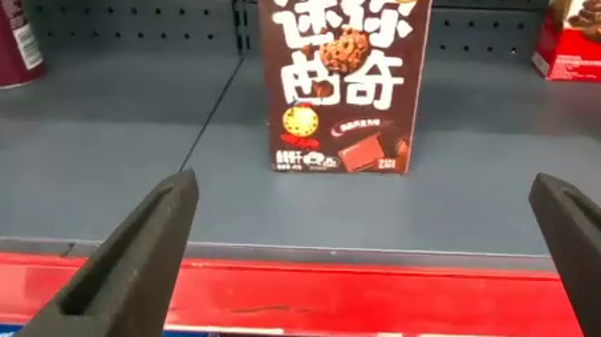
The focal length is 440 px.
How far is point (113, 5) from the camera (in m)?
0.461
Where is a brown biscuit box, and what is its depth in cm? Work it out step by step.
Pixel: (342, 8)
Edge pixels: (264, 67), (421, 67)
Span in pixels = 421 − 264 = 157 px
Actual span ≈ 8.9 cm
Distance = focal length × actual span ÷ span in pixels = 440 × 8.9 ÷ 157 = 24.9 cm
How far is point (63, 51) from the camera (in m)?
0.475
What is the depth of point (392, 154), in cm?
27.8
